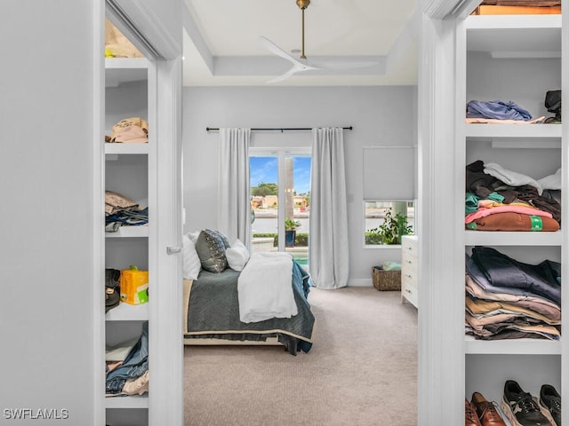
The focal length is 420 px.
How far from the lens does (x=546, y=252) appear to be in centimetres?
177

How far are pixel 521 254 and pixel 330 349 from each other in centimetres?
194

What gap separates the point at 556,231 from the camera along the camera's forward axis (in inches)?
64.7

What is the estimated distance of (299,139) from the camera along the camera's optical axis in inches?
230

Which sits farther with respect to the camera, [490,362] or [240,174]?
[240,174]

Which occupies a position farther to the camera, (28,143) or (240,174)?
(240,174)

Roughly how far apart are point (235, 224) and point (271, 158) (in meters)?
1.09

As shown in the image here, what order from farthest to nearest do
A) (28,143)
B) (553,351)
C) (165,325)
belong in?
(165,325), (553,351), (28,143)

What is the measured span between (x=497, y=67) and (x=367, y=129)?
4.07 meters

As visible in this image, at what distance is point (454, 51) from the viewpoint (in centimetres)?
161

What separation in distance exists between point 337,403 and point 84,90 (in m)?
2.17

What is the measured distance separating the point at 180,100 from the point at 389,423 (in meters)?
2.00

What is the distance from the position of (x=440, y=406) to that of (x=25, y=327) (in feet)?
4.90

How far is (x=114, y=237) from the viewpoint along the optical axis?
6.39ft

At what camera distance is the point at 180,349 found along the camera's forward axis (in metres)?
2.01

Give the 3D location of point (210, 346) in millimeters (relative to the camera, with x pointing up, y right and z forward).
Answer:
(-1103, -612, 3451)

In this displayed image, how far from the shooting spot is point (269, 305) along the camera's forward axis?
10.5ft

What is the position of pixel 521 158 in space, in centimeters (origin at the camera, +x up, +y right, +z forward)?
(24, 102, 180)

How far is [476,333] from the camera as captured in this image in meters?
1.67

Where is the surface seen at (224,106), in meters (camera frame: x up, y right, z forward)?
(1.47, -0.83, 5.76)

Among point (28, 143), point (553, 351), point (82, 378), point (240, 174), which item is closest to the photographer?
point (28, 143)

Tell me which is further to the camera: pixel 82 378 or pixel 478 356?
pixel 478 356

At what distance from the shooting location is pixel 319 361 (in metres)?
3.11
